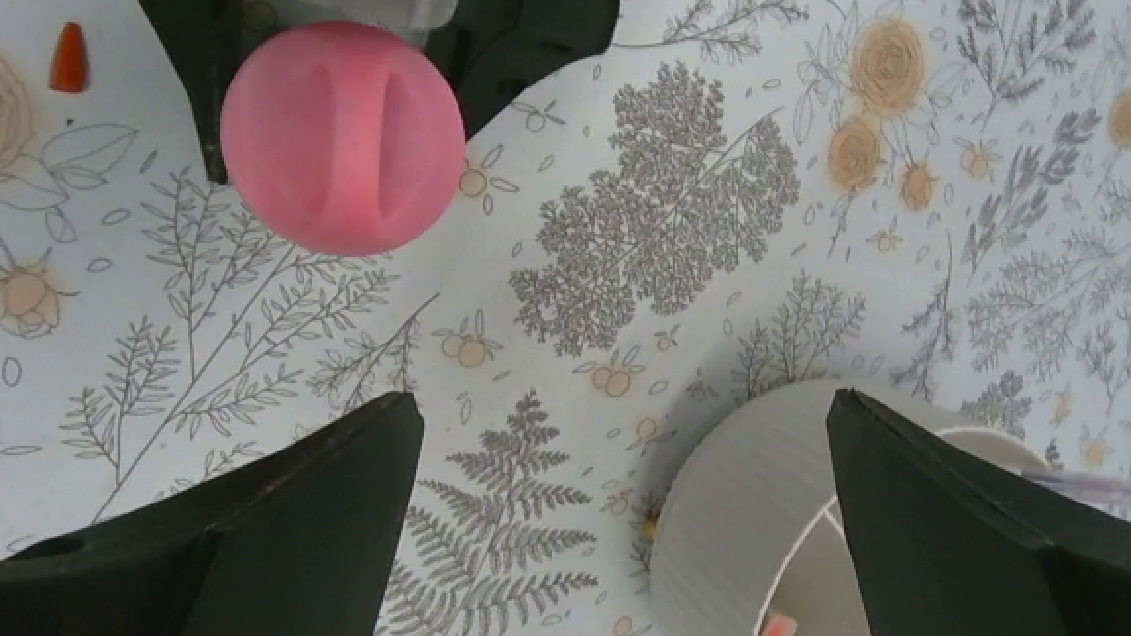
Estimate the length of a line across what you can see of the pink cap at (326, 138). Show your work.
Physical size ≈ 4.0 cm
Opposite edges: (222, 138), (464, 138)
Size in the image = 464 − 222 = 242 px
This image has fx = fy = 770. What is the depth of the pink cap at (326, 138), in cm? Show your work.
Depth = focal length × physical size / size in the image = 770 × 4.0 / 242 = 12.7 cm
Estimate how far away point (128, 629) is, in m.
0.064
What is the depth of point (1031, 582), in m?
0.073
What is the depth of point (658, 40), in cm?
28.8
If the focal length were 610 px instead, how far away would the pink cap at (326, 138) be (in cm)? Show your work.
Depth = focal length × physical size / size in the image = 610 × 4.0 / 242 = 10.1 cm
